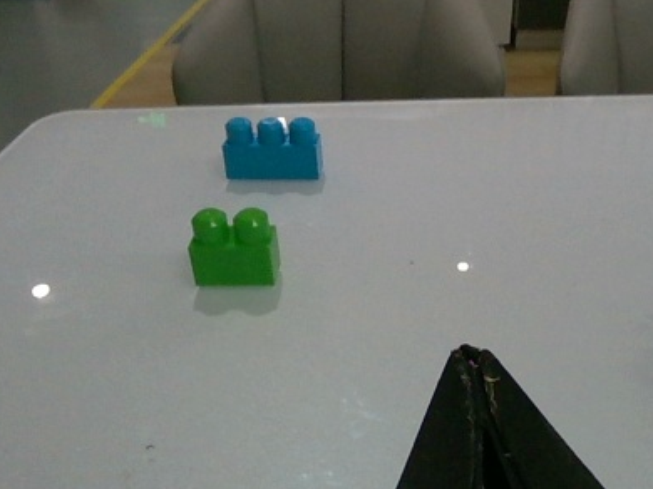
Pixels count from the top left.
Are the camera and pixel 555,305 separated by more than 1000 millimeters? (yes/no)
no
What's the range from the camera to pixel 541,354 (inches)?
18.1
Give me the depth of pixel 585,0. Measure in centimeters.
93.2
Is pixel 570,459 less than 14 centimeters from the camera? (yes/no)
yes
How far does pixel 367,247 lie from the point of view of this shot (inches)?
23.1
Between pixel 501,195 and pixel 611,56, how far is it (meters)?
0.466
